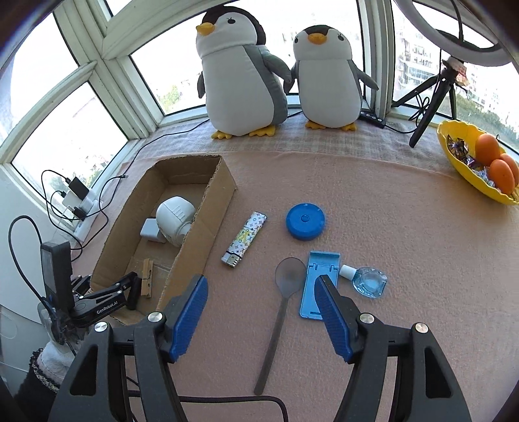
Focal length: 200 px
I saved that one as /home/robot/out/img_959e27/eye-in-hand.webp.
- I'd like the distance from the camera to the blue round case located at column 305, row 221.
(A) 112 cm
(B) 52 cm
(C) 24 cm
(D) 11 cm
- (C) 24 cm
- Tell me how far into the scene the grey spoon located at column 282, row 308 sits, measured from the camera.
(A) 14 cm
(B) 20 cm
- (B) 20 cm
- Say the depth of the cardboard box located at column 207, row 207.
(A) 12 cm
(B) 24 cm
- (B) 24 cm
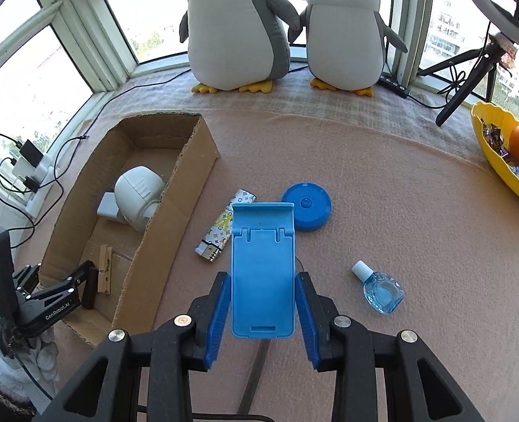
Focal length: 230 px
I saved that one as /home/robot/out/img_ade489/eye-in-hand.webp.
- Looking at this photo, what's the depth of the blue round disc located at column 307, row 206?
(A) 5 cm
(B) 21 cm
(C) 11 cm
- (B) 21 cm
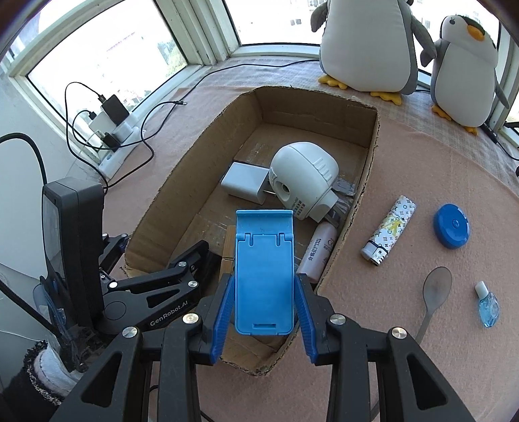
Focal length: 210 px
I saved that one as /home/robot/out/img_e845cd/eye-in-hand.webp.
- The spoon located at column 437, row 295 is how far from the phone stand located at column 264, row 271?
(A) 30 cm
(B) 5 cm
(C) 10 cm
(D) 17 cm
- (D) 17 cm
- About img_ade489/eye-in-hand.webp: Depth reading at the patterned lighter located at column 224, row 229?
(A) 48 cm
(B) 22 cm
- (B) 22 cm
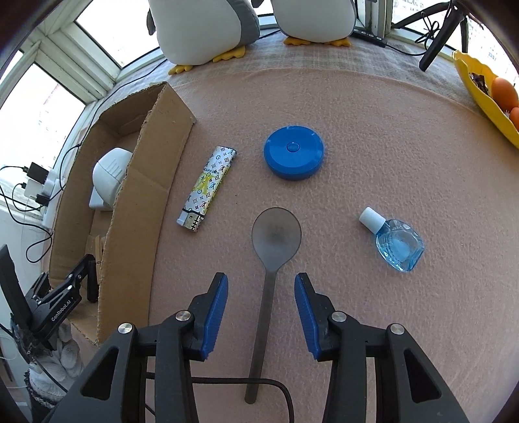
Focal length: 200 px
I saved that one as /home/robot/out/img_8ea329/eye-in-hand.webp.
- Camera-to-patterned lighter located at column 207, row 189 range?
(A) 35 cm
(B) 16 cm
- (B) 16 cm
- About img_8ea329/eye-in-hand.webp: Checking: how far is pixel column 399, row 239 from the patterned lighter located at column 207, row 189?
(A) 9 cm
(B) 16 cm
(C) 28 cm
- (B) 16 cm
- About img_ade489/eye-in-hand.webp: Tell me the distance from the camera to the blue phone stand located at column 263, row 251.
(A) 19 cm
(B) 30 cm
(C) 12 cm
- (C) 12 cm
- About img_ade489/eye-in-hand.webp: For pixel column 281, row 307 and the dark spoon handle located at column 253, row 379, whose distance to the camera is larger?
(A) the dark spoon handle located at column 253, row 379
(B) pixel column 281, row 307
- (A) the dark spoon handle located at column 253, row 379
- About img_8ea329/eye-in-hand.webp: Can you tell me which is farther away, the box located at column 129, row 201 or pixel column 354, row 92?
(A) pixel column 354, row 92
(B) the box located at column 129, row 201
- (A) pixel column 354, row 92
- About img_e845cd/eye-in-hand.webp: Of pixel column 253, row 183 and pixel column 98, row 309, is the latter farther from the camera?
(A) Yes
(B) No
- (B) No
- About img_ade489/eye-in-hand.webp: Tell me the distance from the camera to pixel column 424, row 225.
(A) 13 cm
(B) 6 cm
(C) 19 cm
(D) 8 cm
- (C) 19 cm
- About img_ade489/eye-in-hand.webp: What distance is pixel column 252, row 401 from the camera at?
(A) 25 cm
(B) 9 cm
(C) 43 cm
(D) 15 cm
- (D) 15 cm
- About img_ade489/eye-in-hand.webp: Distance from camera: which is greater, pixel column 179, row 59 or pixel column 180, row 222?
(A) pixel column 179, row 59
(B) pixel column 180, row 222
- (A) pixel column 179, row 59
